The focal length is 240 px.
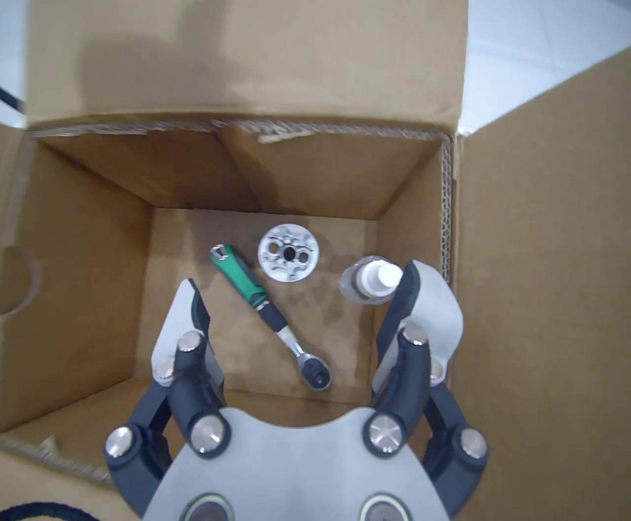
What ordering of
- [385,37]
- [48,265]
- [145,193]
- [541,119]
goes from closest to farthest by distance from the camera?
1. [541,119]
2. [385,37]
3. [48,265]
4. [145,193]

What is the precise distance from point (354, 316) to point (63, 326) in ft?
0.915

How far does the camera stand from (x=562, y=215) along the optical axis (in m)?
0.081

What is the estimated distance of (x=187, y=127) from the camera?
5.86 inches

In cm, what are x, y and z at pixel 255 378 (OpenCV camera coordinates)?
(-5.9, 13.8, 27.8)

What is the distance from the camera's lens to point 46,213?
180 mm

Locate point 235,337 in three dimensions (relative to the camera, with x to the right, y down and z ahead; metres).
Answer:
(-0.083, 0.093, 0.283)

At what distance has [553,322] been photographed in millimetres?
81

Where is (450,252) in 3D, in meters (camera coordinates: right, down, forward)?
(0.086, -0.004, 0.138)

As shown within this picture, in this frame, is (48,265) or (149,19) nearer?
(149,19)

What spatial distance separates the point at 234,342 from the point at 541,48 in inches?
24.92

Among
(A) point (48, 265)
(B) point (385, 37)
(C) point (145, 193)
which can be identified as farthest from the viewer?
(C) point (145, 193)

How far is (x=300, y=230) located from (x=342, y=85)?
0.159 metres

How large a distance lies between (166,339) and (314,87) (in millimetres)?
147

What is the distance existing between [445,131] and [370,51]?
0.064 m

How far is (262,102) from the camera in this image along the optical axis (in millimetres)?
137

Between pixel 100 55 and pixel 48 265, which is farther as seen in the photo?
pixel 48 265

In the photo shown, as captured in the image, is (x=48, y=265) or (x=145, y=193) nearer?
(x=48, y=265)

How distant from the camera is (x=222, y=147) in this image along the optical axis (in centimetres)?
16.6

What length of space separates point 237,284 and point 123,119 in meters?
0.174

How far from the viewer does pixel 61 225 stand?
19.3 centimetres

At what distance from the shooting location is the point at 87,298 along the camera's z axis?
0.222 metres

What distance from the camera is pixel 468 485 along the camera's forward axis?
58mm
